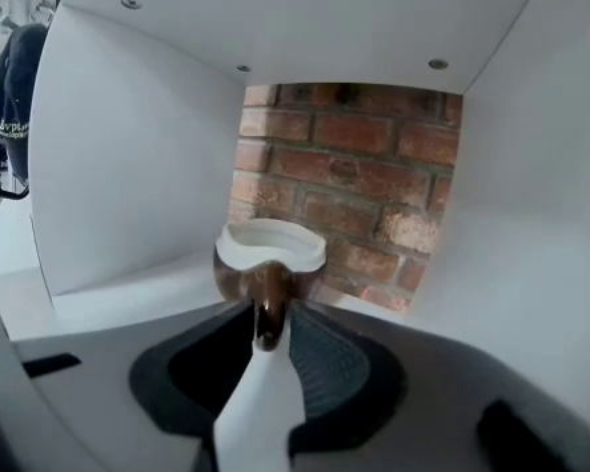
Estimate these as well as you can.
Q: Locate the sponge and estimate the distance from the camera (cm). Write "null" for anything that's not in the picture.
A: null
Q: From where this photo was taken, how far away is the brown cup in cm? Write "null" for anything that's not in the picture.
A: Relative to the camera, the brown cup sits at a depth of 14 cm.
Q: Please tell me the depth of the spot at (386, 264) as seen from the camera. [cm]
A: The scene depth at the spot at (386, 264) is 29 cm.
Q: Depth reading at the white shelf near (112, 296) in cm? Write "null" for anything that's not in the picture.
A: Seen from the camera, the white shelf near (112, 296) lies at a depth of 14 cm.
